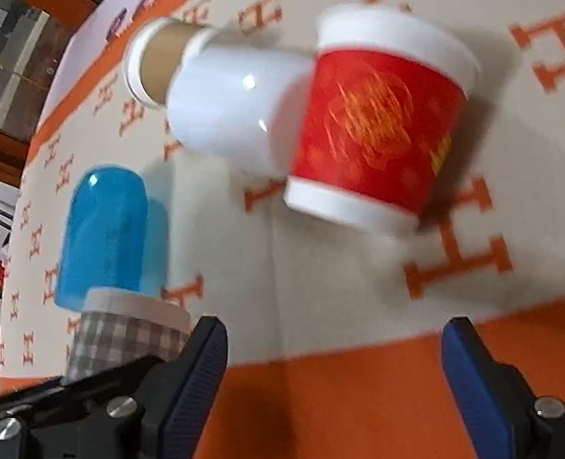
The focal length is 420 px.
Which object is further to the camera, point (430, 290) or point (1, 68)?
point (1, 68)

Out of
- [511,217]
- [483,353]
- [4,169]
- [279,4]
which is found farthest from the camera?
[4,169]

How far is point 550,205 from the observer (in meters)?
0.136

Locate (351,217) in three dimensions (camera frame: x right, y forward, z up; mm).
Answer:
(23, 139, 4)

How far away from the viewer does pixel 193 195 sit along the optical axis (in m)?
0.281

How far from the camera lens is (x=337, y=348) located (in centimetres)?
18.1

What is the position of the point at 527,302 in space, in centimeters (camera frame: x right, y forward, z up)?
(8.9, 13.4, -2.8)

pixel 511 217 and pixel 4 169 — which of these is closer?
pixel 511 217

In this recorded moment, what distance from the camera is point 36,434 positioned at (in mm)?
76

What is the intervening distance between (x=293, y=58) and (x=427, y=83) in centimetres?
7.9

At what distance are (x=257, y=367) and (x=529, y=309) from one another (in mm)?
134

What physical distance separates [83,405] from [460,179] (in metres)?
0.171

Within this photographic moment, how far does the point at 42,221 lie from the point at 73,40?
0.500m

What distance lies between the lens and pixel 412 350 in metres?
0.158

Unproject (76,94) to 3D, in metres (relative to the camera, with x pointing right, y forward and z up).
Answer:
(-0.325, 0.572, 0.203)

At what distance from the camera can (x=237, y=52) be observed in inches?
8.28

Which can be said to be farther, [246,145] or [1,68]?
[1,68]

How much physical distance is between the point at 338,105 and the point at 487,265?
0.274 ft

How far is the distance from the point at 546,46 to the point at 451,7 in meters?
0.061

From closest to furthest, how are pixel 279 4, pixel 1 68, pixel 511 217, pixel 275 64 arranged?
pixel 511 217
pixel 275 64
pixel 279 4
pixel 1 68

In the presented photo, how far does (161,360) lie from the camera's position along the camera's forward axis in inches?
6.07

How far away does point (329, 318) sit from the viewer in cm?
18.8

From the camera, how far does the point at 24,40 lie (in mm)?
873
